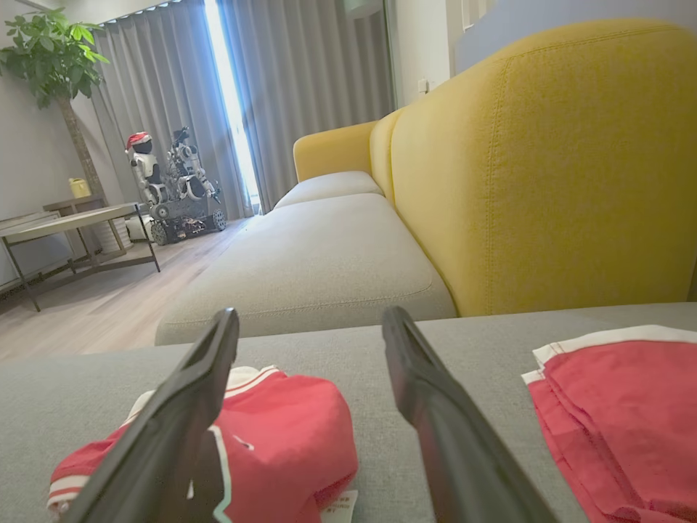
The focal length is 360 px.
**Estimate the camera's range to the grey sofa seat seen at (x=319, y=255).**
77.2 centimeters

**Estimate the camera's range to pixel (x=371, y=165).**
265.6 centimeters

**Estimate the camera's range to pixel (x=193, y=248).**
278.2 centimeters

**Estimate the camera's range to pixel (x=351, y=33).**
339.4 centimeters

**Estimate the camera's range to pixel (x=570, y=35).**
48.1 centimeters

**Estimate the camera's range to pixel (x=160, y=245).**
314.3 centimeters

